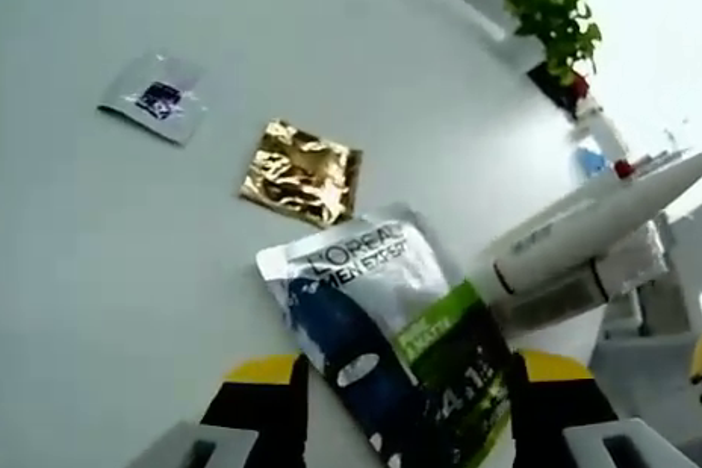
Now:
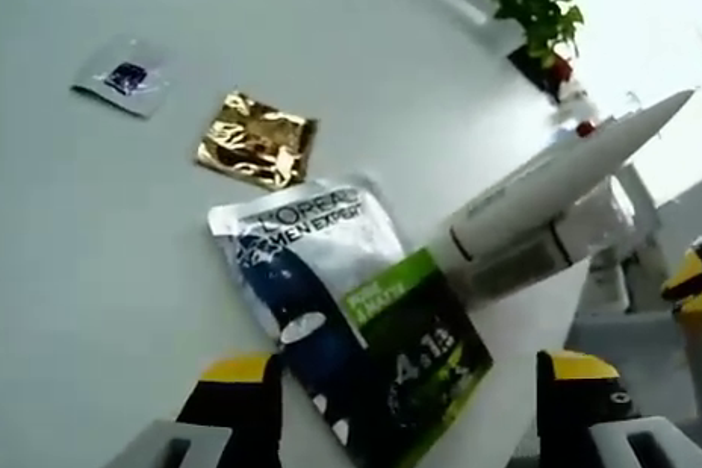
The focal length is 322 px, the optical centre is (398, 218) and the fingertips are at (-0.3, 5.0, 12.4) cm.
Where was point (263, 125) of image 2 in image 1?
[307, 156]
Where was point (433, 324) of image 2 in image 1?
[475, 356]
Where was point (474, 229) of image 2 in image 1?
[519, 265]
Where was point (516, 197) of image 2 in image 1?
[561, 237]
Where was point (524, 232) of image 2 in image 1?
[566, 269]
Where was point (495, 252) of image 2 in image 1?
[537, 286]
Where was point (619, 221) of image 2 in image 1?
[652, 262]
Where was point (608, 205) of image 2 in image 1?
[644, 245]
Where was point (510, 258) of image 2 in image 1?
[550, 292]
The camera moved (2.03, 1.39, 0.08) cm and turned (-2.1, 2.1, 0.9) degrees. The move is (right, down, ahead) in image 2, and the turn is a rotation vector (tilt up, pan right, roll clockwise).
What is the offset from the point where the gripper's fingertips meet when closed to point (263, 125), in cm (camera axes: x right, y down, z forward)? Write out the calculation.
In image 1: (307, 156)
Lens distortion: too large to triangulate
Depth ≈ 17.3 cm
Right of the camera ≈ -8.0 cm
Down from the camera ≈ -5.6 cm
Offset = (right, down, depth) - fingertips = (-8.0, -5.6, 17.3) - (-0.3, 5.0, 12.4) = (-7.7, -10.6, 4.9) cm
Is that point where the fingertips would close? no
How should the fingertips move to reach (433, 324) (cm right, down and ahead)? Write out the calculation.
In image 1: (475, 356)
Lens distortion: too large to triangulate
Depth ≈ 17.9 cm
Right of the camera ≈ 2.0 cm
Down from the camera ≈ 6.1 cm
Offset = (right, down, depth) - fingertips = (2.0, 6.1, 17.9) - (-0.3, 5.0, 12.4) = (2.3, 1.1, 5.5) cm
Is that point where the fingertips would close? no
